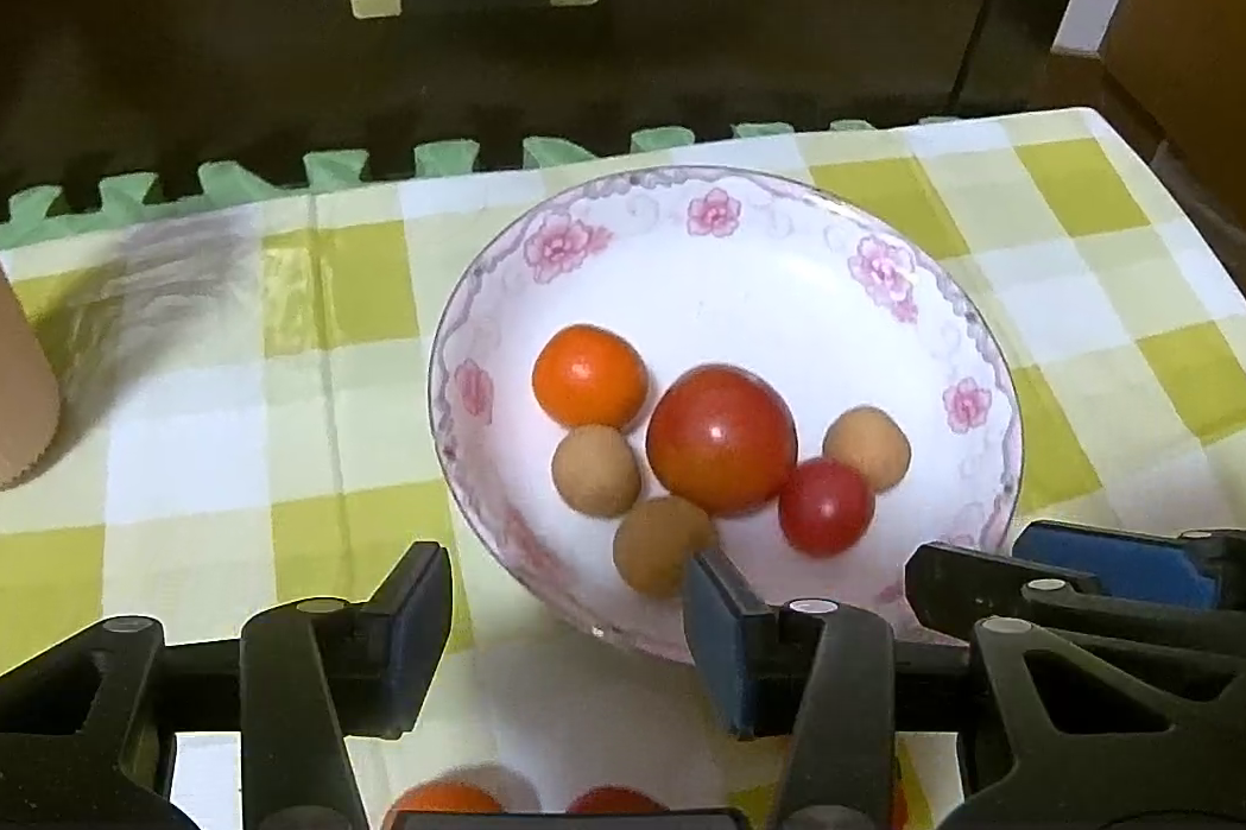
how wide would u say the small orange at pixel (590, 381) is
(Unit: meters) Return JSON.
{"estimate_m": 0.034}
Given the small orange at pixel (590, 381) and the plate, return the one farther from the camera. Return JSON.
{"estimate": "plate"}
